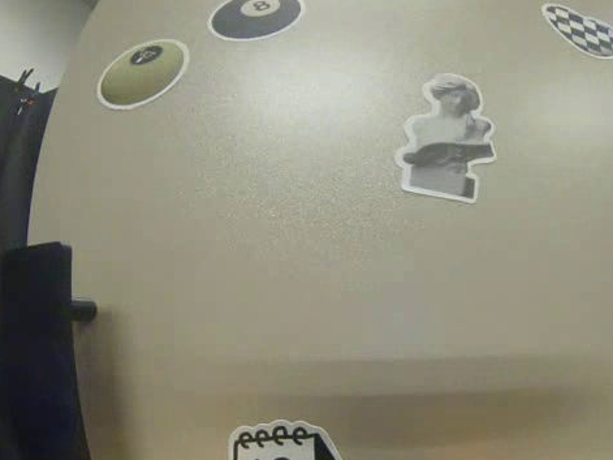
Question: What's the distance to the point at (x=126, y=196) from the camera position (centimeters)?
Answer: 17.0 centimeters.

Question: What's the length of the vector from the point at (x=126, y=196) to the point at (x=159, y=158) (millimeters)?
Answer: 23 millimeters.

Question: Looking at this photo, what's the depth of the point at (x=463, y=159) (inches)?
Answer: 6.2 inches.

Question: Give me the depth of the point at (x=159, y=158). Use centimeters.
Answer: 17.4 centimeters.

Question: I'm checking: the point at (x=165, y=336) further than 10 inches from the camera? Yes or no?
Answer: No.

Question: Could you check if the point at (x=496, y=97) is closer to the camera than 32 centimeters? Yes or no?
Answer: Yes.

